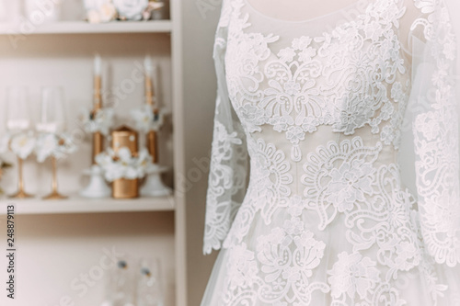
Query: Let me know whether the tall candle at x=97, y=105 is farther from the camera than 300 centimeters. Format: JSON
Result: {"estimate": false}
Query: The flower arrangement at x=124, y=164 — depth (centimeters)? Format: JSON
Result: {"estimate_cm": 166.0}
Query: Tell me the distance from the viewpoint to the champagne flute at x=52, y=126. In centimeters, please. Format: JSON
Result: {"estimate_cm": 168.5}
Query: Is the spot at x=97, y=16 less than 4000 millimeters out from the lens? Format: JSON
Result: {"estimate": true}
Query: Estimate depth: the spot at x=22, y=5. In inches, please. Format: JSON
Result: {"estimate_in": 68.5}
